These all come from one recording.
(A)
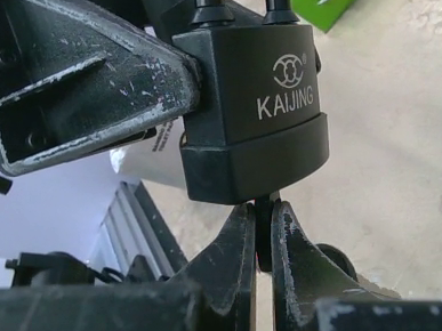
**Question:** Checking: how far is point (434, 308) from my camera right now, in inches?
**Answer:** 1.2 inches

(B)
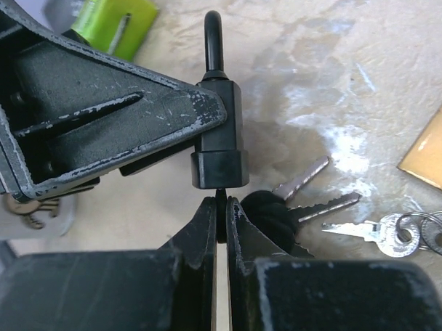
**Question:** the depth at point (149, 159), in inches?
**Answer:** 7.1 inches

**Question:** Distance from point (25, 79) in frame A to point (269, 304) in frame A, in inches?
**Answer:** 10.3 inches

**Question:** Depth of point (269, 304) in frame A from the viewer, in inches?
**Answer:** 14.0 inches

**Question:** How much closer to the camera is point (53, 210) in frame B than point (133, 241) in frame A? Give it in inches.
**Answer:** 12.2 inches

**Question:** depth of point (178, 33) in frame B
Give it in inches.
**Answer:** 10.7 inches

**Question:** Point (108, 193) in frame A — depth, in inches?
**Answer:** 29.8 inches

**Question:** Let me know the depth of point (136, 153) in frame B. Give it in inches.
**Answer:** 4.5 inches

